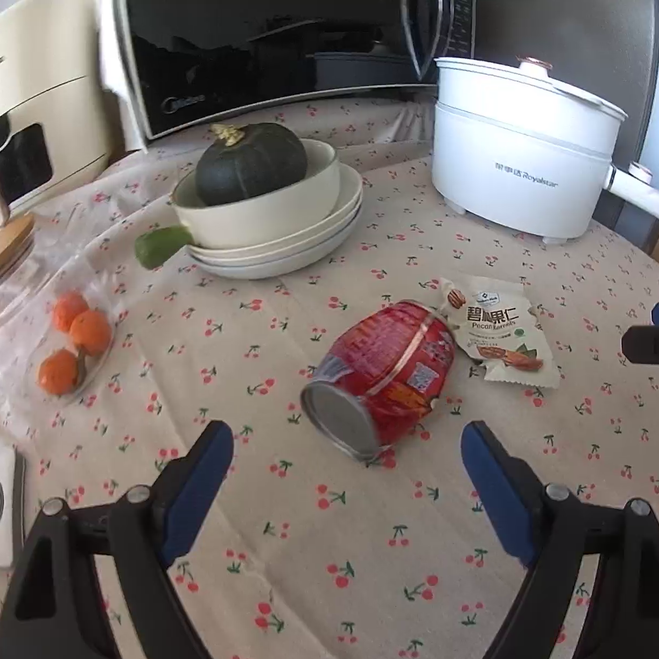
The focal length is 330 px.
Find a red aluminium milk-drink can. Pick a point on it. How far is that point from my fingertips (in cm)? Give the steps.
Where the fingertips would meet: pixel (345, 425), depth ≈ 13.1 cm
Red aluminium milk-drink can: pixel (379, 380), depth ≈ 15.1 cm
Ahead = object depth - fingertip depth = 15.1 - 13.1 = 2.0 cm
Right of the fingertips ≈ 1.6 cm
Down from the fingertips ≈ -1.6 cm
Total distance = √(ahead² + right² + down²) = √(2.0² + 1.6² + (-1.6)²) = 3.0 cm
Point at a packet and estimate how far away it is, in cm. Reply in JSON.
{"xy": [493, 324], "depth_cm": 22.3}
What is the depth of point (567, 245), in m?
0.31
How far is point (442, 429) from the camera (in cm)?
18.1
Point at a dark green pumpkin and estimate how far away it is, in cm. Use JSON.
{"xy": [257, 159], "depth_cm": 22.2}
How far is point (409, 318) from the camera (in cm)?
17.7
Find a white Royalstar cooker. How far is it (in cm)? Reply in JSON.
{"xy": [523, 142], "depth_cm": 23.5}
